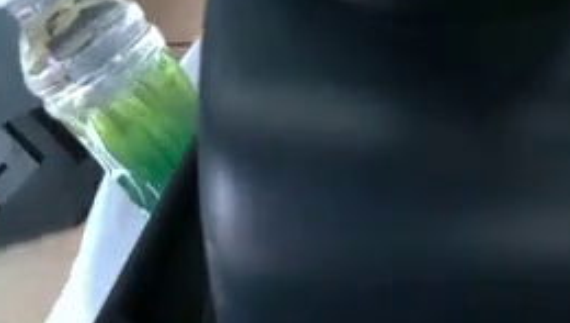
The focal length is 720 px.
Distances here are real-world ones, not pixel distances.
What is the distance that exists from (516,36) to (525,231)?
1.5 cm

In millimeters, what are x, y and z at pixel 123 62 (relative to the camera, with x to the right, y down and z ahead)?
(-76, -47, 353)

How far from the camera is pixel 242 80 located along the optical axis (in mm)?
54

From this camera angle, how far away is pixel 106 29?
350mm

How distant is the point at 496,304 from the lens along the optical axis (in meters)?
0.055

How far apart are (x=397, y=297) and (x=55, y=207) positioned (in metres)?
0.750

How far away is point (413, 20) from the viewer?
56 millimetres

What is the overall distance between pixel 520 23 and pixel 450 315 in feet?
0.076

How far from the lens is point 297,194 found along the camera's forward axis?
2.06 inches

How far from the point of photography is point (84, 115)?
35.6 cm

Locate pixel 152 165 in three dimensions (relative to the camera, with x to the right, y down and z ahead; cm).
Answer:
(-6.6, 0.2, 37.3)

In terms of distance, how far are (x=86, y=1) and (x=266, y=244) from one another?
324mm

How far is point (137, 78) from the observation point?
1.171 feet

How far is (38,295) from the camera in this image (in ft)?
2.064

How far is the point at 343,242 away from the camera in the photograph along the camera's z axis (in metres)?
0.053

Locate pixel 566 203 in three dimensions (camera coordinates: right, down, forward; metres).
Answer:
(0.020, 0.003, 0.051)

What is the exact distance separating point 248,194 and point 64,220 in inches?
27.59
